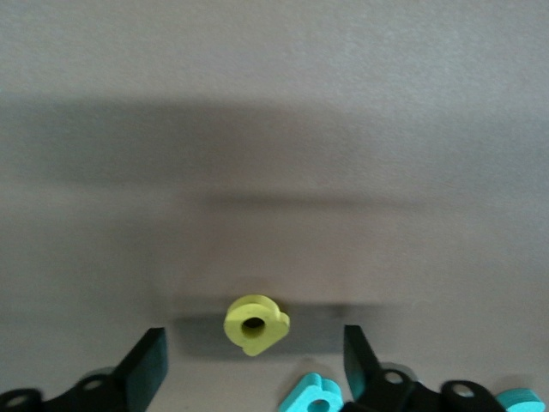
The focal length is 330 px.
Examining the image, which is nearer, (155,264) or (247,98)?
(247,98)

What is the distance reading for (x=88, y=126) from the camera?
124mm

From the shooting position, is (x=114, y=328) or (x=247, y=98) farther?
(x=114, y=328)

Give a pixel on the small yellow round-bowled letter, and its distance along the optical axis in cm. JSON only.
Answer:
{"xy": [255, 323], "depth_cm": 15.2}

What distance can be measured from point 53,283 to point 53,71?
0.088m

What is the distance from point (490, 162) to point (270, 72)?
3.66 inches

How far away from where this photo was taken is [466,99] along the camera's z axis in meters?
0.124

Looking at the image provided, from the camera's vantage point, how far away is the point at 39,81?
0.391ft

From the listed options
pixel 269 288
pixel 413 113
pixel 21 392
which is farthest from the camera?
pixel 269 288

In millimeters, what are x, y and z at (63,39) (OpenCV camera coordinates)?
(-75, -59, 115)

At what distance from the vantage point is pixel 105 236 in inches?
5.45

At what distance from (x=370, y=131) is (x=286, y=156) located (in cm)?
3.3

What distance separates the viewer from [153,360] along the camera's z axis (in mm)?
136

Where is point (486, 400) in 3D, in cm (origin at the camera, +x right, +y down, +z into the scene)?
(6.0, 5.4, 9.4)

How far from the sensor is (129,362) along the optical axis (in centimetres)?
12.1

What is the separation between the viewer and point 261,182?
13.2 cm

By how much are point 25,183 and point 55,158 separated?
0.017 meters

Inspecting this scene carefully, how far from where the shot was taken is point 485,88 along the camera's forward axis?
0.401 feet
